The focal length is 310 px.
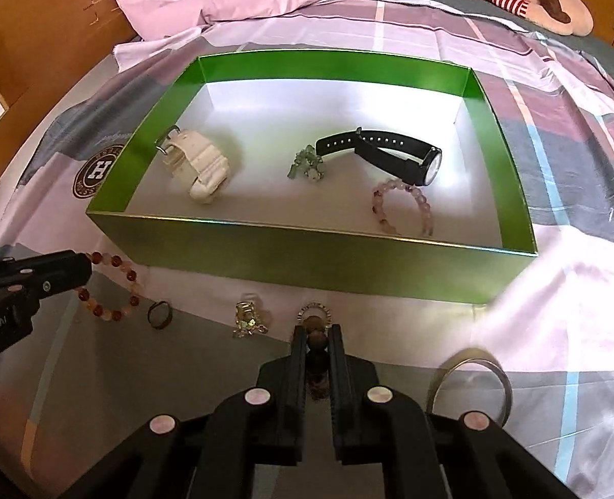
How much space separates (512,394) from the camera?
0.161m

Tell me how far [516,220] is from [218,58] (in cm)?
30.0

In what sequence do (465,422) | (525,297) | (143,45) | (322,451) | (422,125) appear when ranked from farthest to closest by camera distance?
(143,45) → (422,125) → (525,297) → (322,451) → (465,422)

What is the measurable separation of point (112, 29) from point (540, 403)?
2.815 feet

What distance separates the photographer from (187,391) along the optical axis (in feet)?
0.597

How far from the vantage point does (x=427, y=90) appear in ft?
0.864

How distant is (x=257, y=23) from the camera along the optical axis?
0.476 metres

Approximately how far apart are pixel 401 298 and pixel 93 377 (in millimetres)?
240

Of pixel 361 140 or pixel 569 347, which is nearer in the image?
pixel 569 347

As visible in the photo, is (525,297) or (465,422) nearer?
(465,422)

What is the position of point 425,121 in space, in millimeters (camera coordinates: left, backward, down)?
(-122, -291, -133)

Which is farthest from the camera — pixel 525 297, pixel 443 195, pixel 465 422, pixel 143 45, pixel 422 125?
pixel 143 45

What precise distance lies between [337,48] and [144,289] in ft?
1.359

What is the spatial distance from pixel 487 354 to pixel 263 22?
0.623m

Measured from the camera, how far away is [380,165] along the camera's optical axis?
253 millimetres

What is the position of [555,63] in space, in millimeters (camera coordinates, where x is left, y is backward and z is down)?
(-463, -370, -357)

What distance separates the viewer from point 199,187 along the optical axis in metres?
0.224

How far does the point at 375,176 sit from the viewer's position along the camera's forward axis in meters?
0.258

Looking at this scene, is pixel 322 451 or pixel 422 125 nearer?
pixel 322 451

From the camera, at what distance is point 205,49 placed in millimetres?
426

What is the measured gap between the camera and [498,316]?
0.620ft

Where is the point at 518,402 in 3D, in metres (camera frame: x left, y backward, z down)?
(-0.142, -0.158, 0.103)

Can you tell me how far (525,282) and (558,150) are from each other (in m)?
0.204
